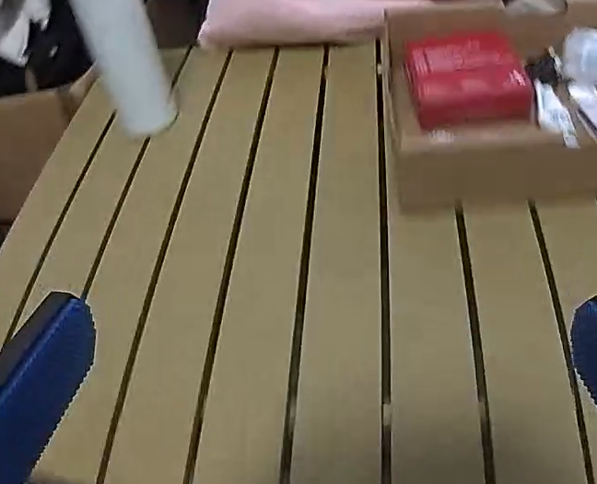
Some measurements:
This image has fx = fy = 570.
(1) Find the red box. Give the pixel, then the depth in centimeters.
Solution: x=464, y=77, 45.8 centimeters
(2) At which pixel can you see a slatted wooden table, and how far away, in centimeters?
Solution: x=298, y=284, 40.1 centimeters
(3) At what distance from the camera does the white tumbler appear in centimeters?
Solution: 46.2 centimeters
